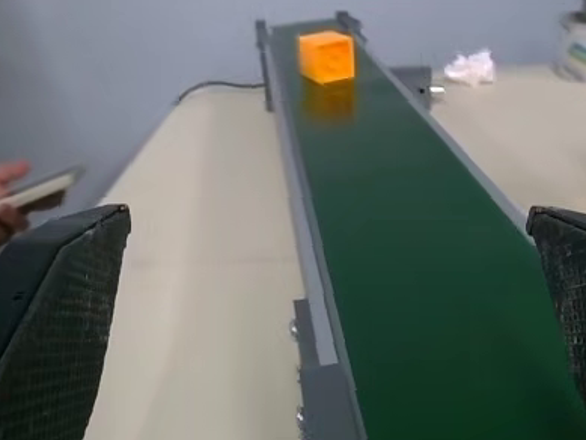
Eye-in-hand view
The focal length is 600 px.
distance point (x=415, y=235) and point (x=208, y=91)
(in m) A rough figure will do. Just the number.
0.52
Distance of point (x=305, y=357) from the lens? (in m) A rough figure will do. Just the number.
0.19
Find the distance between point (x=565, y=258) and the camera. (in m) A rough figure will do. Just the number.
0.10
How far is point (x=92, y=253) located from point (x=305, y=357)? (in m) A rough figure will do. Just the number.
0.12
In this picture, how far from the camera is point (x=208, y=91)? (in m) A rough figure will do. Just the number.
0.71
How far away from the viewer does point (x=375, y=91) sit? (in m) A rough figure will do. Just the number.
0.43
